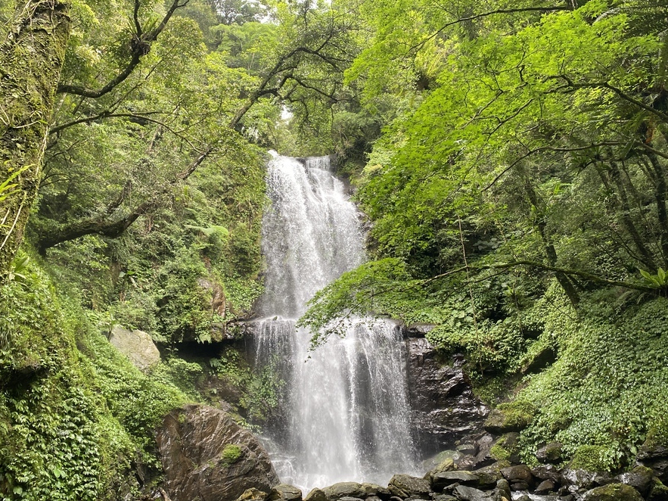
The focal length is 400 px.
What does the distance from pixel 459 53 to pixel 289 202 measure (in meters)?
13.6

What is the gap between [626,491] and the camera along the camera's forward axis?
6.05 meters

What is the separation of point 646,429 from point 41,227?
38.0 feet

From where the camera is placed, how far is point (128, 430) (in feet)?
23.8

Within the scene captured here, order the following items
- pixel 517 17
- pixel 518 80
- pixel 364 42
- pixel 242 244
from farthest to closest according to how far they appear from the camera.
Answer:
pixel 242 244 > pixel 364 42 > pixel 517 17 > pixel 518 80

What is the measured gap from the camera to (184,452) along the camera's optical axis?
304 inches

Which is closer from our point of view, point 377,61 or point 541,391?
point 377,61

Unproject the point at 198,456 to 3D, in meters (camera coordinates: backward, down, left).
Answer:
(-7.86, 4.00, 2.62)

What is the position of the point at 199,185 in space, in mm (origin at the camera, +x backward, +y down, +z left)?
(-16171, -2565, 5337)

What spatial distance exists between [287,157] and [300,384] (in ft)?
47.7

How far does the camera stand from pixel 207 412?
8.40 meters

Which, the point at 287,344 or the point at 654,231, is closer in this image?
the point at 654,231

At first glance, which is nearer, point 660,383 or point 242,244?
point 660,383

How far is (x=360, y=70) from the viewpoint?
6901mm

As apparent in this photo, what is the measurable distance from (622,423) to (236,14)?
3545cm

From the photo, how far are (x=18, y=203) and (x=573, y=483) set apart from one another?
9.08 meters

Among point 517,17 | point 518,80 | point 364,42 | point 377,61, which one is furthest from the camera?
point 364,42

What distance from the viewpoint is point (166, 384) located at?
9.26 metres

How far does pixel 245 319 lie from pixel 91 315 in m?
6.09

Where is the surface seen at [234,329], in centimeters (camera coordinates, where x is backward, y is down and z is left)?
(-1326, 259, 326)

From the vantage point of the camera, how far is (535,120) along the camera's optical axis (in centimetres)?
544

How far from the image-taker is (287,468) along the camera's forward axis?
35.1ft

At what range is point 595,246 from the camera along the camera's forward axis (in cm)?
888
